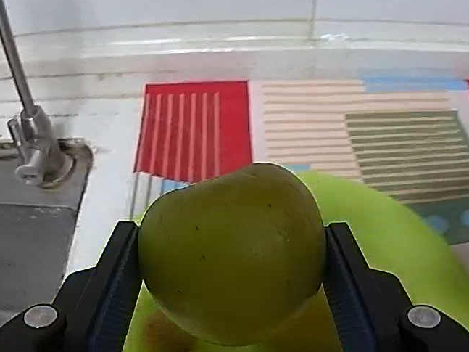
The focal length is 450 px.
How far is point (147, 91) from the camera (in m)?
0.372
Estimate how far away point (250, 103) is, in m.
0.368
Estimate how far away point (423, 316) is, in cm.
7.6
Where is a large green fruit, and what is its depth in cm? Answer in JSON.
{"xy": [230, 249], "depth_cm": 9.7}
